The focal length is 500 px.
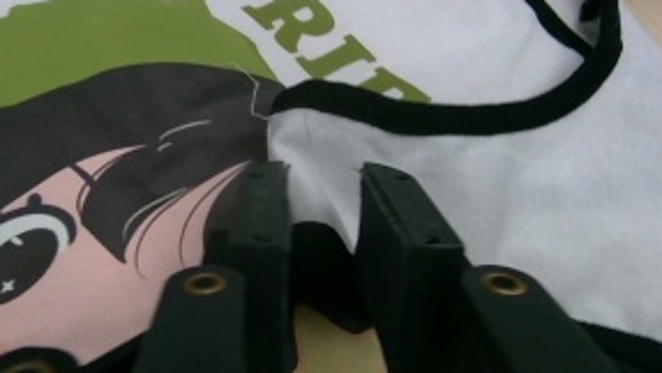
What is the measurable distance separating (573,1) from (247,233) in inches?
7.20

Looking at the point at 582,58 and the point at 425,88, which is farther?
the point at 582,58

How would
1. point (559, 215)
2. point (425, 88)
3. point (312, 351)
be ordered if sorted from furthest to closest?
point (425, 88), point (559, 215), point (312, 351)

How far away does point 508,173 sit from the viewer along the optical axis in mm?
129

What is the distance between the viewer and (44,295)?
98 millimetres

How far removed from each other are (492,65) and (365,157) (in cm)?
7.4

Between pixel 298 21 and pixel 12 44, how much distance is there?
0.265ft

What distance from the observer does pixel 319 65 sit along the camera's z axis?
14.7 cm

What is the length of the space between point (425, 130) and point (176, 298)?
3.38 inches

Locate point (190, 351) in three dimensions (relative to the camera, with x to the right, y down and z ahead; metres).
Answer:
(-0.015, 0.018, 0.054)

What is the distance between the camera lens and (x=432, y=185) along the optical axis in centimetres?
12.0

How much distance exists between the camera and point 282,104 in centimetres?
13.3

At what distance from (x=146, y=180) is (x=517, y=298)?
8.4 centimetres

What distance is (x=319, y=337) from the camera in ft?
0.319

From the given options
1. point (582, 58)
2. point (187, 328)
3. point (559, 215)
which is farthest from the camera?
point (582, 58)

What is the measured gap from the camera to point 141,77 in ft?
0.420

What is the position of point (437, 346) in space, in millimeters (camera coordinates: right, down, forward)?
(16, 24, 78)

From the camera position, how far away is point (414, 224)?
79 millimetres

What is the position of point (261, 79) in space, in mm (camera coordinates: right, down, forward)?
(-20, -30, 138)

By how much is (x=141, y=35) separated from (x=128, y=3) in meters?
0.013

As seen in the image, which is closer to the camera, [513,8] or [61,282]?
[61,282]

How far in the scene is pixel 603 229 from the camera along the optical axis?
12.8 centimetres

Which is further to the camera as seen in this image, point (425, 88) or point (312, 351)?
point (425, 88)
